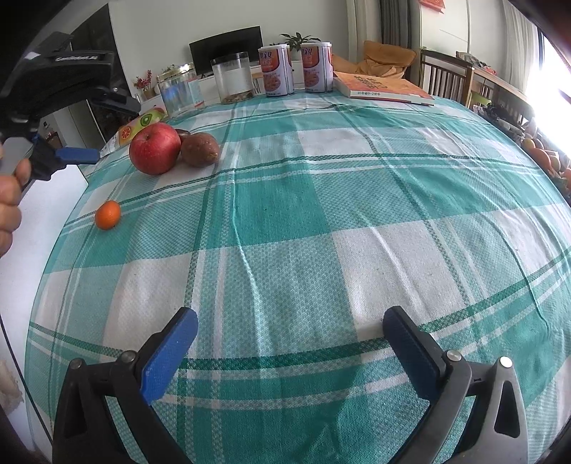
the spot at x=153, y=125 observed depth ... 20 centimeters
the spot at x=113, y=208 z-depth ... 17 centimeters
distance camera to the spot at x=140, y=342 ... 11 centimeters
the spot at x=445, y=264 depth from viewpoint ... 12 centimeters
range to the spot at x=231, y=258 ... 14 centimeters
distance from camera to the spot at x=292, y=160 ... 21 centimeters
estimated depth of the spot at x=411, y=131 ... 24 centimeters
